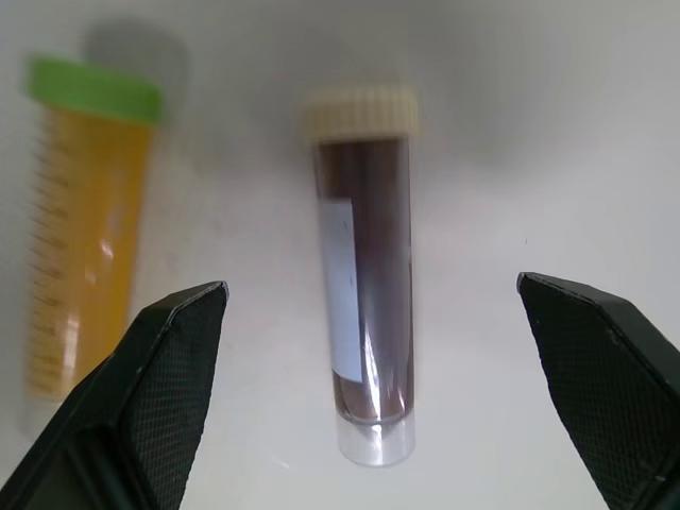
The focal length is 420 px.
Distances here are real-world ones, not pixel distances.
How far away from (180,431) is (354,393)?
0.073 meters

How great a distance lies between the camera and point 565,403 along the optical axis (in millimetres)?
82

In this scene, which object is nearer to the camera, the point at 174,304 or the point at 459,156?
the point at 174,304

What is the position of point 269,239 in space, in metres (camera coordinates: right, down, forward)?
(-0.021, -0.004, 0.134)

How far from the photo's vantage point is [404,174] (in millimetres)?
119

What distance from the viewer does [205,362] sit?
8.5 cm

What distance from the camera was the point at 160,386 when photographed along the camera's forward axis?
66 mm

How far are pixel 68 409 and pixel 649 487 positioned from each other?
86 millimetres

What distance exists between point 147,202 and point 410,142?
3.38 inches

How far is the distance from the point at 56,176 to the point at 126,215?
2.1 cm

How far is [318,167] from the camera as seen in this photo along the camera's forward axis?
11.8 centimetres

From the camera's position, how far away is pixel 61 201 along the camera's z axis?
119 mm

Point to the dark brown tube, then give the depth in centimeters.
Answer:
(363, 287), 12.2 centimeters

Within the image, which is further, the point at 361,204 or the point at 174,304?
the point at 361,204

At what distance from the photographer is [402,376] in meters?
0.135

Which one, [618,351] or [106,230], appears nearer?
[618,351]

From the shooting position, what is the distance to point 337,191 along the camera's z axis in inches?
4.52

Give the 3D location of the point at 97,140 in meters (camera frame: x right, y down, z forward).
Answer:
(-0.067, -0.031, 0.115)
